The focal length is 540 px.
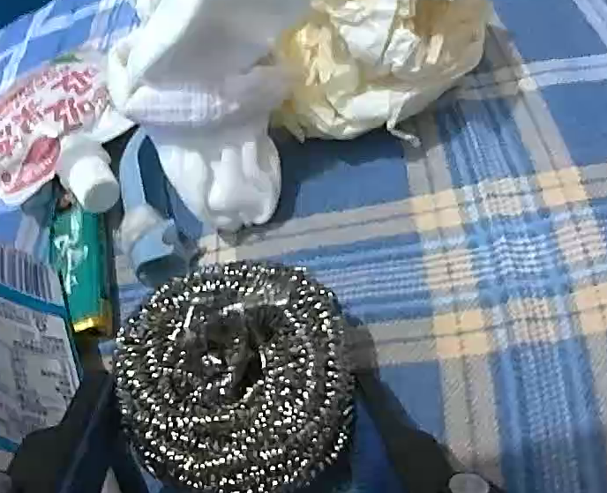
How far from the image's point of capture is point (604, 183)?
14.0 centimetres

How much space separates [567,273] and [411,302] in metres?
0.043

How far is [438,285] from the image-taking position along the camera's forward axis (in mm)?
140

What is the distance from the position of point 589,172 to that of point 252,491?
0.125 metres

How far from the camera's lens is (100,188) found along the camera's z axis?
0.567 feet

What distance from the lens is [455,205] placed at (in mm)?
151

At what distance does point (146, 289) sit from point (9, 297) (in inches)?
1.76

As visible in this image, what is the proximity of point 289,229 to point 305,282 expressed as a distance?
0.041 meters

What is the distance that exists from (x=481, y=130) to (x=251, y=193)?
75mm

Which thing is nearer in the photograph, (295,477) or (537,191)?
(295,477)

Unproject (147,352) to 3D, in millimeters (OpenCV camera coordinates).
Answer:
(-35, 24, 118)

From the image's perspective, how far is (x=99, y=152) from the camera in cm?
18.4

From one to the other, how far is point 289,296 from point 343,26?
0.071 meters

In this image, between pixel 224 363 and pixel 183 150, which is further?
pixel 183 150

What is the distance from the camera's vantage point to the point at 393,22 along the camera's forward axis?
13.0 centimetres

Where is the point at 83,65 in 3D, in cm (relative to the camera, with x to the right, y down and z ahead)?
(-9.1, -7.7, 20.6)

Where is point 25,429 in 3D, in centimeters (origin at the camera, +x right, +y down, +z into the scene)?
(-6.4, 4.4, 10.9)

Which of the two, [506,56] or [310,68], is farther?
[506,56]

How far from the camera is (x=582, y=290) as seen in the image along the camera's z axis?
0.126 meters

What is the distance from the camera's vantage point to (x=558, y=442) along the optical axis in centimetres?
10.9

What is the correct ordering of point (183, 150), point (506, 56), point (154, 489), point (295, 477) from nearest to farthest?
point (295, 477)
point (154, 489)
point (183, 150)
point (506, 56)

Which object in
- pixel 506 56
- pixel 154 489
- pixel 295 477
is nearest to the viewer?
pixel 295 477

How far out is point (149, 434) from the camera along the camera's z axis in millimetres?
107
